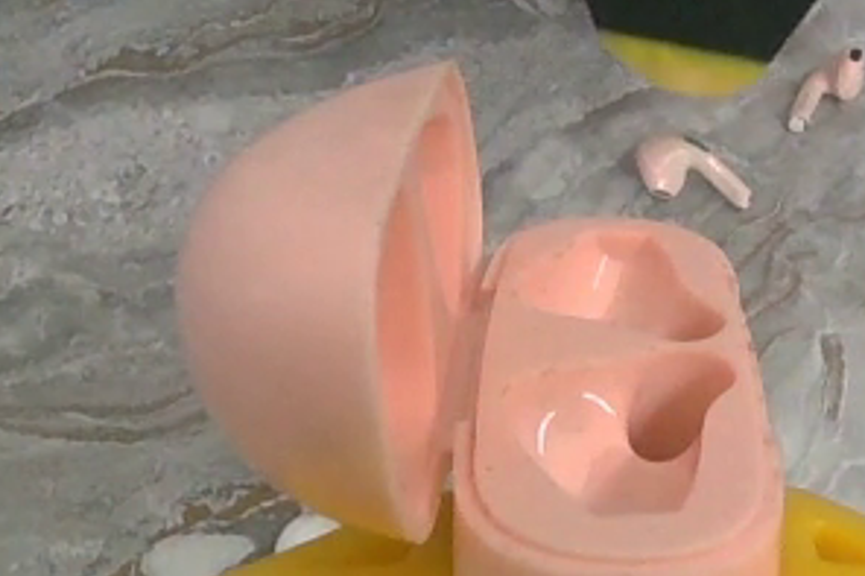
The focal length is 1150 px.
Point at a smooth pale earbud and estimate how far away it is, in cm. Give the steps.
Position in the image: (664, 159)
Opposite edges: (639, 162), (737, 176)
Size in the image = √((737 - 639)² + (176 - 162)²) = 99 px
Real size ≈ 2.7 cm
Depth = focal length × real size / size in the image = 1150 × 2.7 / 99 = 31.4 cm
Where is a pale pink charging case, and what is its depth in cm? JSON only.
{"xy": [580, 381], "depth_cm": 7.9}
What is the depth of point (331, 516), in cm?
7.0
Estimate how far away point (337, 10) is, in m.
0.348
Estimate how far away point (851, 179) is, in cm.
31.9
